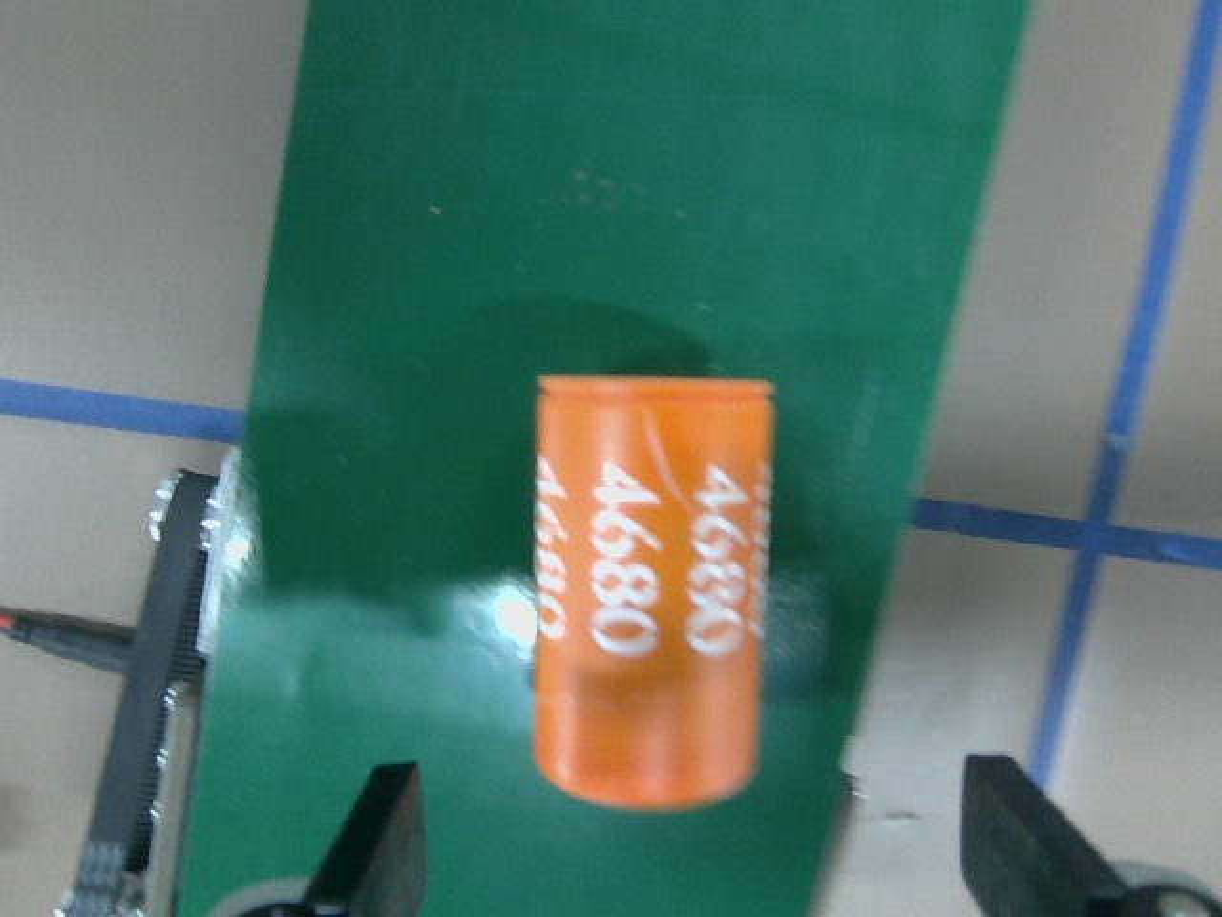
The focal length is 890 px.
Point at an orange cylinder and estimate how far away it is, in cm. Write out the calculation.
Position in the image: (652, 467)
Opposite edges: (644, 809), (656, 379)
Span in pixels = √((656 - 644)² + (809 - 379)²) = 430 px
Actual span ≈ 7.8 cm
Distance = focal length · actual span / span in pixels = 890 · 7.8 / 430 = 16.1 cm
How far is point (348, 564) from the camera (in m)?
0.196
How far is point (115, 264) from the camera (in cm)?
25.3
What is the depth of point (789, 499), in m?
0.201
